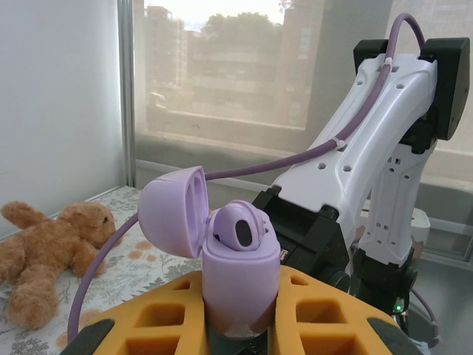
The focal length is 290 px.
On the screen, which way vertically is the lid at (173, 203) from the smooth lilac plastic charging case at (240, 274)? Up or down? Up.
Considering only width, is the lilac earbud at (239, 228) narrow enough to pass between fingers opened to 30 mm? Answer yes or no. Yes.
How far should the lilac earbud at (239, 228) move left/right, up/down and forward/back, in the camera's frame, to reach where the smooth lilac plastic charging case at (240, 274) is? Right: 0 mm, down: 10 mm, back: 4 mm.
